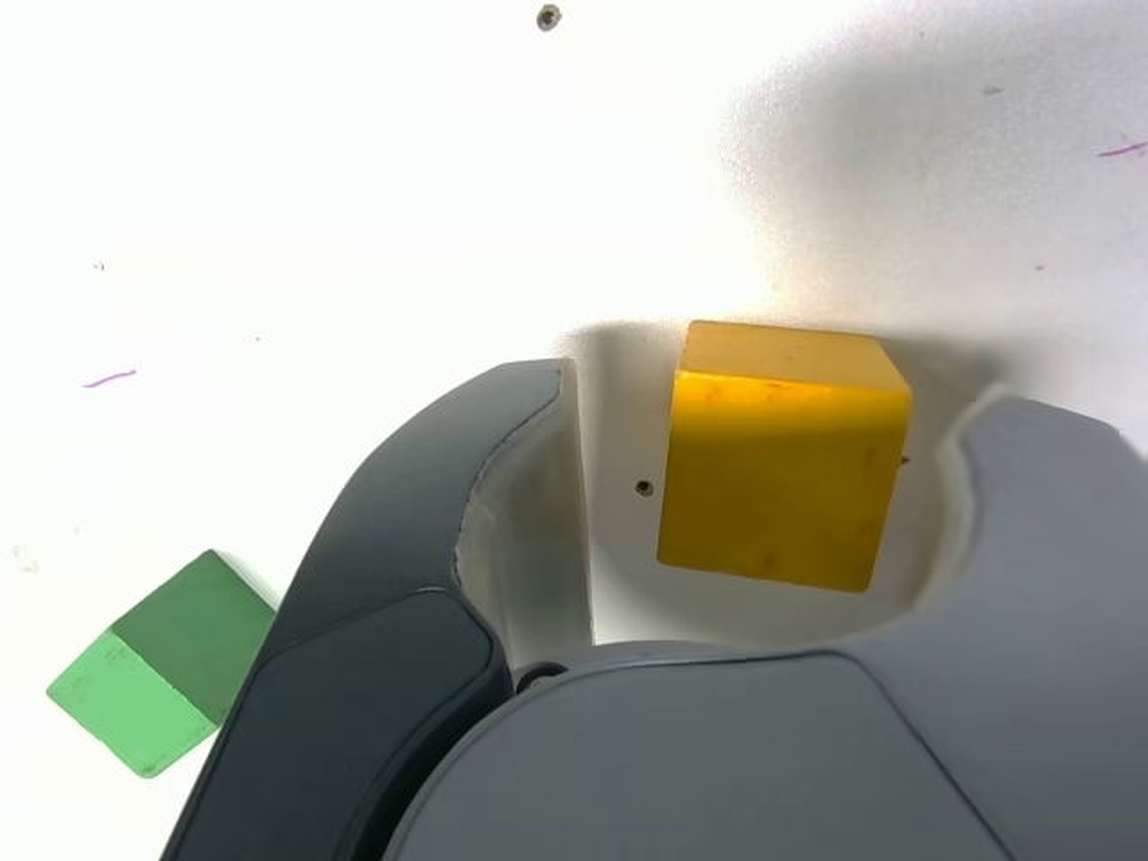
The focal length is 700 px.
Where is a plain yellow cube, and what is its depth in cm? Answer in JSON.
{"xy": [784, 454], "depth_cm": 12.9}
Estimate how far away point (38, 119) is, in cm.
17.5
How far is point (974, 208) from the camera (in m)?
0.14
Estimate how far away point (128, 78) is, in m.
0.17
